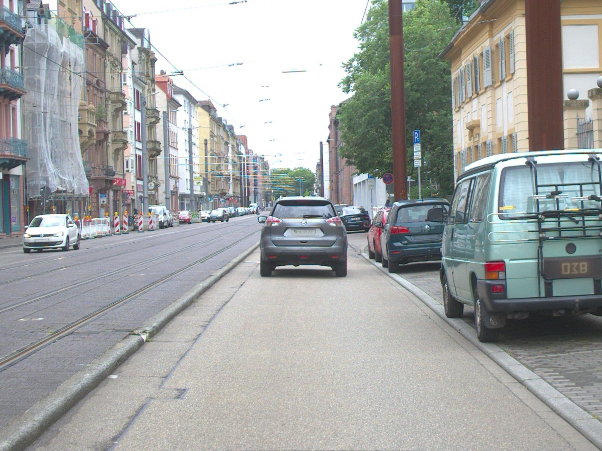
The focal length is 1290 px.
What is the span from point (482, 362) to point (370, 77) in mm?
50194

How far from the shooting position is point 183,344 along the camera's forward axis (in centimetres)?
1407

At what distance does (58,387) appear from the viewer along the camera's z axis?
1019 centimetres

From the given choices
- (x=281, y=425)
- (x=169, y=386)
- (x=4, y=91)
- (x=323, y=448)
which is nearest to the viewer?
(x=323, y=448)

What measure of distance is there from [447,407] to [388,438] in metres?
1.41

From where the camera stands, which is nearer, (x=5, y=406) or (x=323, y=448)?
(x=323, y=448)

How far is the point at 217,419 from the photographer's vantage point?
927 cm

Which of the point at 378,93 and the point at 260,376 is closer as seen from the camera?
the point at 260,376

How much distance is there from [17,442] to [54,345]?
5.77m

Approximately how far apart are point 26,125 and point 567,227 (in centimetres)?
6553

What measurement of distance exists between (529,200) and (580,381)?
266 centimetres

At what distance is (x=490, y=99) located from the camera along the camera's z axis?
4704 centimetres

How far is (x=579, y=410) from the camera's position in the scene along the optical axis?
9.54 metres

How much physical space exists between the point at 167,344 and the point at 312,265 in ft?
40.0

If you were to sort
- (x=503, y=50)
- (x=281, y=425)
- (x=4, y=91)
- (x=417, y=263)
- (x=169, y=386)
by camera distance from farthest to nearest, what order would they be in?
1. (x=4, y=91)
2. (x=503, y=50)
3. (x=417, y=263)
4. (x=169, y=386)
5. (x=281, y=425)

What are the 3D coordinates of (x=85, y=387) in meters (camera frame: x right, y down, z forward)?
(-1.67, 1.25, 10.03)

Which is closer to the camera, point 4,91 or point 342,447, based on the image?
point 342,447

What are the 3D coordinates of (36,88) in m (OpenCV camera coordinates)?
(-14.91, -7.67, 72.83)

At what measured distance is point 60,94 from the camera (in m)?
78.8

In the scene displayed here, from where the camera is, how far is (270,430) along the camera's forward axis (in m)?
8.68

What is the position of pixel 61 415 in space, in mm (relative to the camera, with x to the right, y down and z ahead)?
(-1638, 1298, 8864)

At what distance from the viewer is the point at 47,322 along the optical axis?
1571 centimetres

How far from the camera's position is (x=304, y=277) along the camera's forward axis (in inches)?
1063
